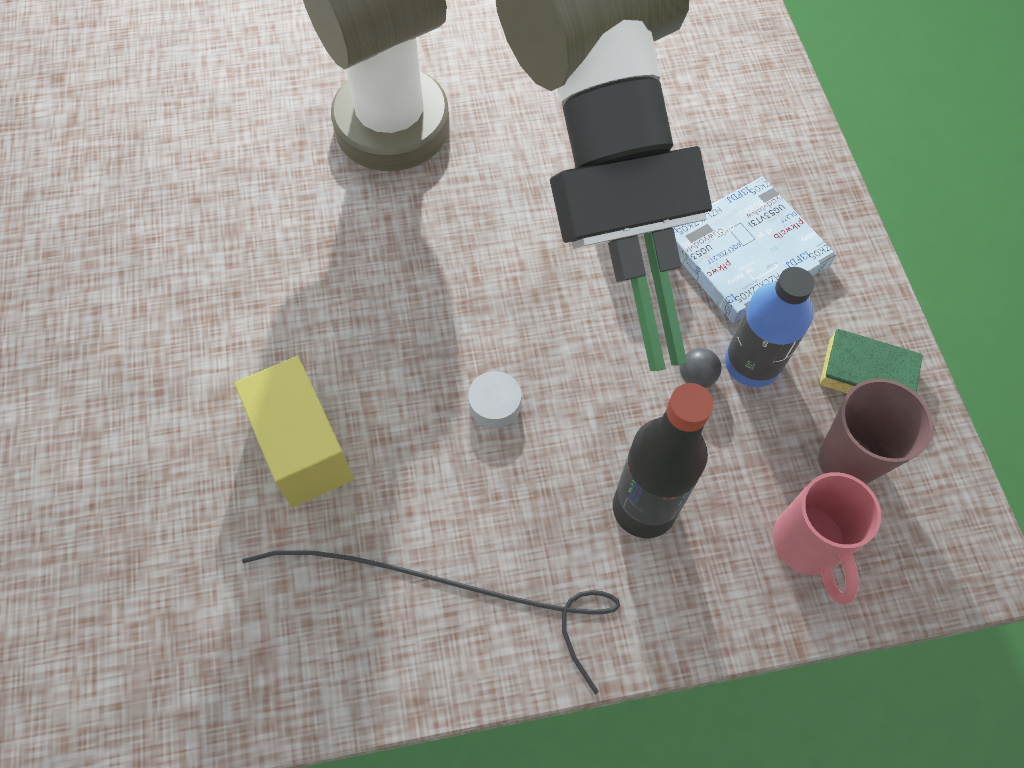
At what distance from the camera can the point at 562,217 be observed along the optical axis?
67.0cm

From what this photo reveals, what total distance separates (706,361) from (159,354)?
53.8 centimetres

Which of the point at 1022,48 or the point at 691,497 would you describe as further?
the point at 1022,48

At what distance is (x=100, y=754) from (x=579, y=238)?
568mm

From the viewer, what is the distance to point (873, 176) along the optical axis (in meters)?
1.89

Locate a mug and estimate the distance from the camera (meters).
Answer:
[834, 519], 0.831 meters

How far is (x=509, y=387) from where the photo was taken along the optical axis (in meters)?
0.87

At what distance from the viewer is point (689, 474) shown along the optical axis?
2.286 feet

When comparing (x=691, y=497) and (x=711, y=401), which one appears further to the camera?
(x=691, y=497)

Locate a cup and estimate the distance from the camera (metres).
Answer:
(877, 429), 0.842 metres

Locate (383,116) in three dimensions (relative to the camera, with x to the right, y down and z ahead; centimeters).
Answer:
(-13.7, -28.4, 96.5)

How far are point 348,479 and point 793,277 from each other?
436 mm

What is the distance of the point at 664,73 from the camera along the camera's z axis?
107.6 cm

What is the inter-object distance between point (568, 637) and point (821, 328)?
0.41 metres

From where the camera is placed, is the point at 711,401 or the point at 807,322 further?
the point at 807,322

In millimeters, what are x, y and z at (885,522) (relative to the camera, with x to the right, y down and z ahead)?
(344, 128, 837)

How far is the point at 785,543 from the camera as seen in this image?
0.80m

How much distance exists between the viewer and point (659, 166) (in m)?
0.68

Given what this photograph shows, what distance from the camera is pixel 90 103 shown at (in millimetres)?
1046
